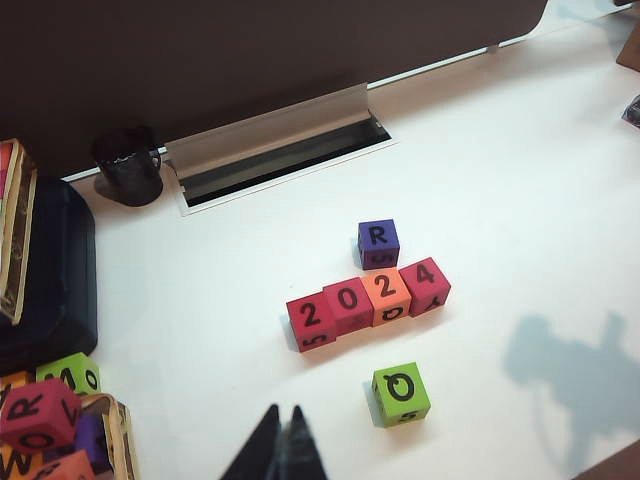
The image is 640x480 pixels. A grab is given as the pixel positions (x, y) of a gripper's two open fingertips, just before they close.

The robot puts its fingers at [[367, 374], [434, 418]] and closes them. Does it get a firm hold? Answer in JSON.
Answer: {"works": true}

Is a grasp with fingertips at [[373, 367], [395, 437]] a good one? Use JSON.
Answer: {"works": true}

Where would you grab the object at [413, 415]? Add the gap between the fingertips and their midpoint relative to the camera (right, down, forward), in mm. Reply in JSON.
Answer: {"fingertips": [[368, 404], [428, 390]], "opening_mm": 72, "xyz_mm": [81, 181, 527]}

